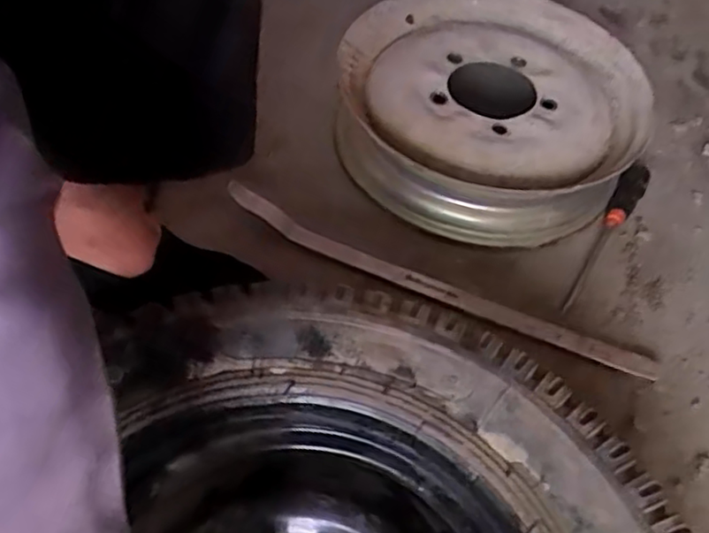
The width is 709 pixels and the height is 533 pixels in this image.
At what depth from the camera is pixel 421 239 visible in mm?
732

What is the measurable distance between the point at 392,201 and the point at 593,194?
23.9 cm

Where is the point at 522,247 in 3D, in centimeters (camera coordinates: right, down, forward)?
(19.4, -2.1, 74.0)

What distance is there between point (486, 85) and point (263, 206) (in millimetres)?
320

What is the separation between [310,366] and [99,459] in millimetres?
255

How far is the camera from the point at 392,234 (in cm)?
73.0

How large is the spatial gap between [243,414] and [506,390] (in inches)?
7.91

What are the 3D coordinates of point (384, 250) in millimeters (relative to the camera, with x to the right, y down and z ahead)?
(33, -18, 719)

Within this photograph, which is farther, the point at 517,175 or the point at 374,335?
the point at 517,175

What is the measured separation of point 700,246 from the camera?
2.465 ft

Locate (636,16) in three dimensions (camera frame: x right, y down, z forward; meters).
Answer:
(0.506, -0.449, 1.153)

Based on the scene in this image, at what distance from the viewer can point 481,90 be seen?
31.07 inches

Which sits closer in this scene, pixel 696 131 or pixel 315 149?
pixel 315 149

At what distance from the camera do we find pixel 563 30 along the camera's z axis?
87.5 cm

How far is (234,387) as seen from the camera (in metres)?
0.488

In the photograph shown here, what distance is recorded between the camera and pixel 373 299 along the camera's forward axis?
54.4 centimetres

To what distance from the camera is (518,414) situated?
47.9 centimetres

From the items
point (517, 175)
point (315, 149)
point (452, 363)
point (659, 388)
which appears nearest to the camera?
point (452, 363)

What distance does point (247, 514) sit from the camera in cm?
48.5

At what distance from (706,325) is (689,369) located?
63 mm

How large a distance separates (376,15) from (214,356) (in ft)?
1.770

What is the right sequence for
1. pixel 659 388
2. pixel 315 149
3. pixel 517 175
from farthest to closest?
pixel 315 149
pixel 517 175
pixel 659 388

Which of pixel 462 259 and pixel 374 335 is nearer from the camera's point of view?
pixel 374 335
